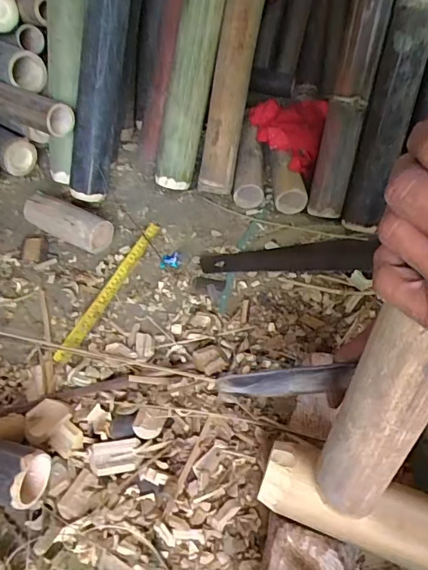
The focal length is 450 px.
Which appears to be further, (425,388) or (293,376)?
(293,376)

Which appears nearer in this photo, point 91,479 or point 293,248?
point 91,479

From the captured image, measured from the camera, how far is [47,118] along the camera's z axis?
2.331 ft

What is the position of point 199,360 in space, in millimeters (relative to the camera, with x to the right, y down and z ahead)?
(-19, 99, 590)

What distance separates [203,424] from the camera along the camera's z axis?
529 mm

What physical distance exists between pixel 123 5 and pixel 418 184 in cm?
67.2

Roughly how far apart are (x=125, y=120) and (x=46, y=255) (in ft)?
1.202

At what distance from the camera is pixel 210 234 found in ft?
2.543

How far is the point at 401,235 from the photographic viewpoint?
214 mm

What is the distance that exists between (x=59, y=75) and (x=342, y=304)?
61.2 cm

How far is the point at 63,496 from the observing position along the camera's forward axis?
479 millimetres

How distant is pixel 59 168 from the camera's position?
2.694 ft

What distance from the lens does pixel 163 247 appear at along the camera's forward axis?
2.496 feet

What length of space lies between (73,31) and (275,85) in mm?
531

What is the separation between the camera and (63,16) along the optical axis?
731mm

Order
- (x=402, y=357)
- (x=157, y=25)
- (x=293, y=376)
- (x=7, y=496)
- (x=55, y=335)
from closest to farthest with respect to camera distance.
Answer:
1. (x=402, y=357)
2. (x=293, y=376)
3. (x=7, y=496)
4. (x=55, y=335)
5. (x=157, y=25)

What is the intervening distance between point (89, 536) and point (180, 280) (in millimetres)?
370

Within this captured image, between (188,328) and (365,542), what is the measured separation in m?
0.341

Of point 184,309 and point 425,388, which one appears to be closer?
point 425,388

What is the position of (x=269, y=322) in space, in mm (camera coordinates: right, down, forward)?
(80, 54, 645)

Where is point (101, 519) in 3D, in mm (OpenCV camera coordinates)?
(-115, 240, 458)

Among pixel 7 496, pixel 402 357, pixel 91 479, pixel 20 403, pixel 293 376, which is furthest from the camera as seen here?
pixel 20 403

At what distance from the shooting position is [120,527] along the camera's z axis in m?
0.454
